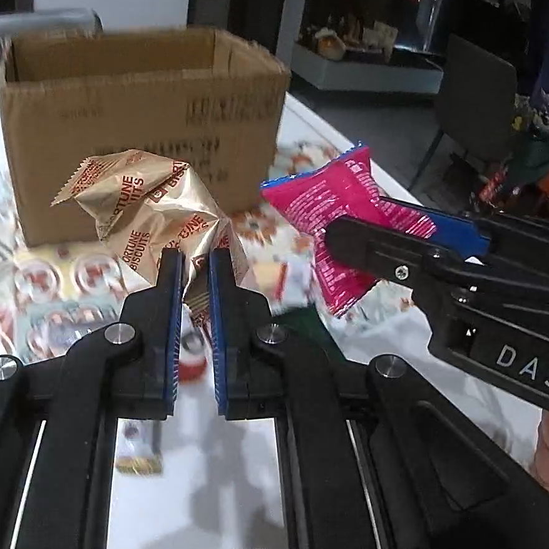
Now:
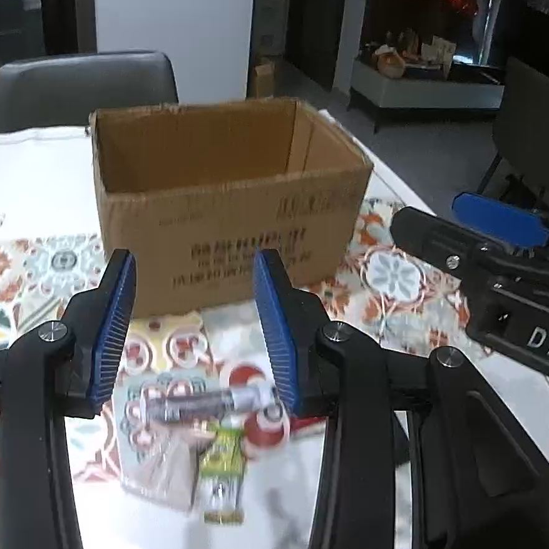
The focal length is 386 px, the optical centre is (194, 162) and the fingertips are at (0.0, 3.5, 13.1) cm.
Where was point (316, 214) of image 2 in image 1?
[229, 122]
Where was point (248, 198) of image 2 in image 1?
[153, 94]
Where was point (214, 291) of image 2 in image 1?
[125, 212]
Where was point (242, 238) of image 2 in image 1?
[150, 144]
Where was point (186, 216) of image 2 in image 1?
[87, 112]
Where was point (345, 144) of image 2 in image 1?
[261, 60]
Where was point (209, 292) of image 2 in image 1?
[120, 213]
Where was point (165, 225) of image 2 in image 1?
[65, 121]
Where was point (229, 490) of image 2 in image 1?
[142, 432]
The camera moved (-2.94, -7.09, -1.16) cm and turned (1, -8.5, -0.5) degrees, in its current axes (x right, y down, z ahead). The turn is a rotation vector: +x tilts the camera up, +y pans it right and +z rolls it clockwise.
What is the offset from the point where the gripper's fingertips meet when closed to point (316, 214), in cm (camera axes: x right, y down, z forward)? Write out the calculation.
Match in image 1: (229, 122)
Lens distortion: small
Corrected for the turn = (229, 122) rotated by (-1, 8.5, 0.5) degrees = (288, 128)
Parallax in y = 128 - 214 = -86 px
Pixels from centre = 128 - 162 = -34 px
Depth = (focal length × move down - pixels from centre × move ahead) / parallax = (386 × (-7.09) - (-34) × (-1.16)) / (-86) = (-2736.74 - 39.44) / (-86) = -2776.18 / (-86) = 32.3 cm
Right of the camera ≈ 10.7 cm
Down from the camera ≈ 4.5 cm
From the fingertips = (right, down, depth) - fingertips = (10.7, 4.5, 32.3) - (0.0, 3.5, 13.1) = (10.7, 1.0, 19.2) cm
Would the fingertips close on that exact spot? no
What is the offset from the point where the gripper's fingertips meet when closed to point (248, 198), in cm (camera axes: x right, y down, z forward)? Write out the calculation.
Match in image 1: (153, 94)
Lens distortion: small
Corrected for the turn = (153, 94) rotated by (-1, 8.5, 0.5) degrees = (211, 101)
Parallax in y = 101 - 198 = -97 px
Pixels from centre = 101 - 162 = -61 px
Depth = (focal length × move down - pixels from centre × move ahead) / parallax = (386 × (-7.09) - (-61) × (-1.16)) / (-97) = (-2736.74 - 70.76) / (-97) = -2807.5 / (-97) = 28.9 cm
Right of the camera = (x - centre x) × depth / focal length = (248 - 194) × 28.9 / 386 = 4.0 cm
Down from the camera = (y - centre y) × depth / focal length = (198 - 162) × 28.9 / 386 = 2.7 cm
From the fingertips = (right, down, depth) - fingertips = (4.0, 2.7, 28.9) - (0.0, 3.5, 13.1) = (4.0, -0.8, 15.8) cm
Would the fingertips close on that exact spot? no
